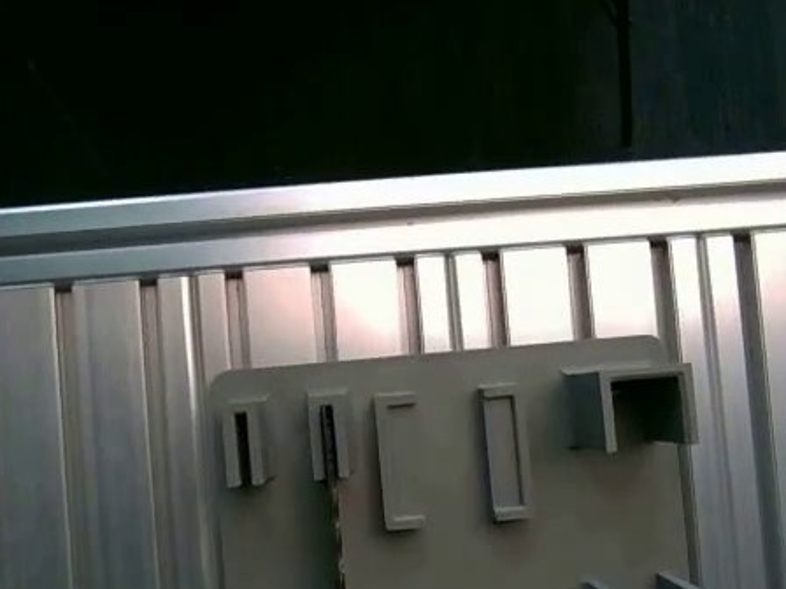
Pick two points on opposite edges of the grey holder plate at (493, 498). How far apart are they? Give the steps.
Actual size ≈ 20.6 cm
Opposite edges: (227, 585), (686, 545)
Size in the image = sqrt((686 - 227)^2 + (585 - 545)^2) = 461 px
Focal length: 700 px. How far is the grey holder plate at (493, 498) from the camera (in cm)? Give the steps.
Distance from the camera = focal length * actual size / size in the image = 700 * 20.6 / 461 = 31.3 cm
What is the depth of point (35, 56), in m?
1.139
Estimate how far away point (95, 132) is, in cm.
113.6
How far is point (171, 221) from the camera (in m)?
0.316
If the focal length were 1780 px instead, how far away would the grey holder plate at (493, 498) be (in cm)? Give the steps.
Distance from the camera = focal length * actual size / size in the image = 1780 * 20.6 / 461 = 79.5 cm
